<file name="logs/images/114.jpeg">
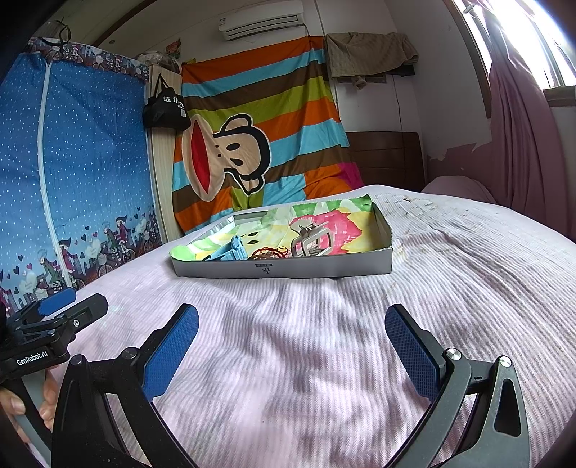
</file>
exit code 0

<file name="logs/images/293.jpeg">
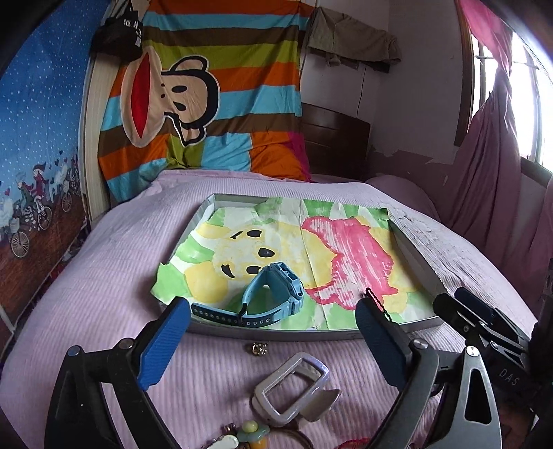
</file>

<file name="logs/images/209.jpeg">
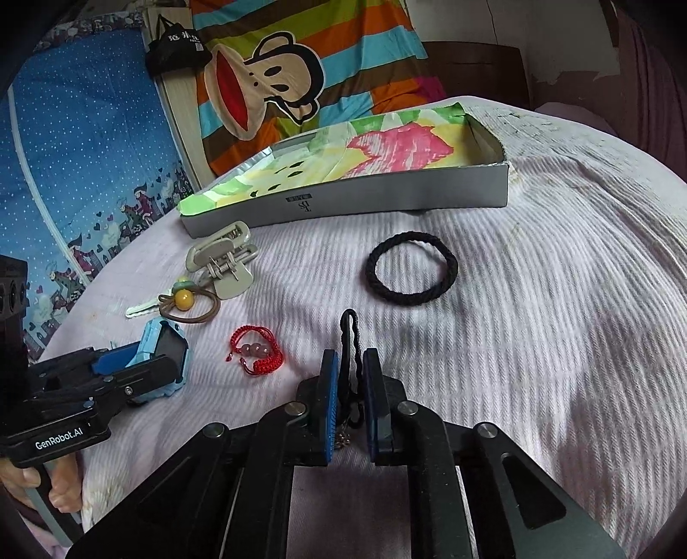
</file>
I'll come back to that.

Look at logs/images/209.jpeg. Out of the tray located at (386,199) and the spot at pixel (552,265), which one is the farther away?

the tray located at (386,199)

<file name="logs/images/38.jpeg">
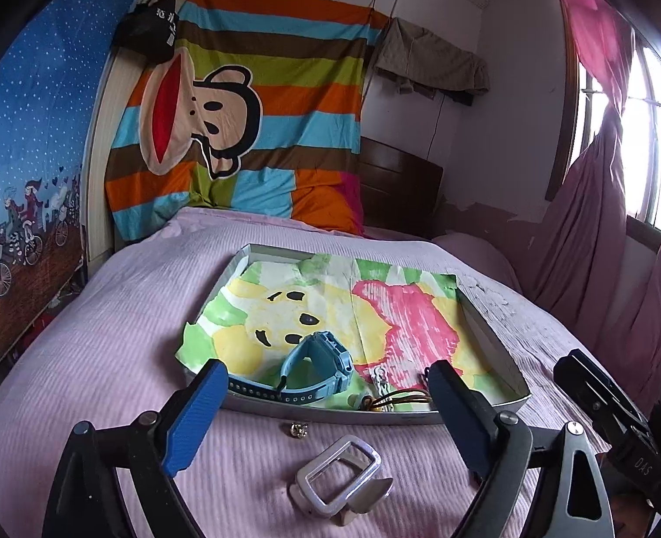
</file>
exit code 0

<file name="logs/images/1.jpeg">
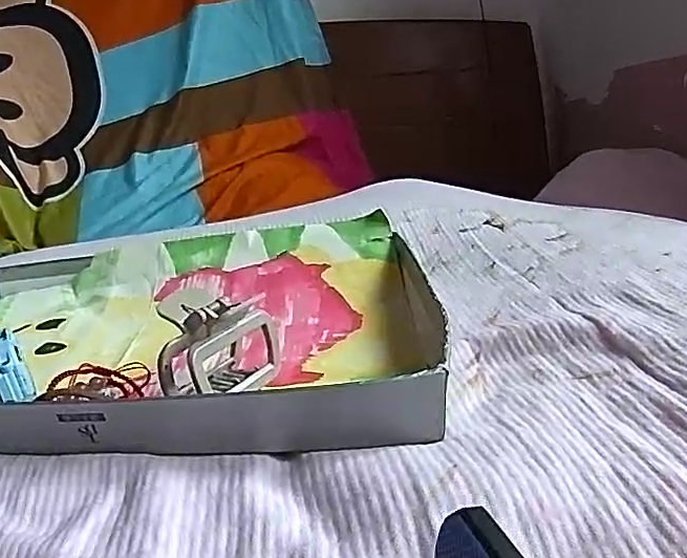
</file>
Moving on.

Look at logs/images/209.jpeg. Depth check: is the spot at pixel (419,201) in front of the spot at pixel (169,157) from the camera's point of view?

yes

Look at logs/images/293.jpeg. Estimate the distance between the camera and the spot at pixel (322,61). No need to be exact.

118 centimeters

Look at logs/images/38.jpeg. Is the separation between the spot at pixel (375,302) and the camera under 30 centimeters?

no

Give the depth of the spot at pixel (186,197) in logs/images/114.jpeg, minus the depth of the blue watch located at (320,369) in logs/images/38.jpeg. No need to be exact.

117 centimeters

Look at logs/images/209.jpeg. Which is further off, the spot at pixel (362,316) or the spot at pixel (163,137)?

the spot at pixel (163,137)

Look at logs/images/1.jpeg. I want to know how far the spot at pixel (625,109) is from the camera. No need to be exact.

141 centimeters

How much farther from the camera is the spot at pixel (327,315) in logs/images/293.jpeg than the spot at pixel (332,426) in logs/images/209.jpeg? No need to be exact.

14 centimeters

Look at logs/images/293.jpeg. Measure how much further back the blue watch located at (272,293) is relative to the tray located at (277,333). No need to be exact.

6 centimeters

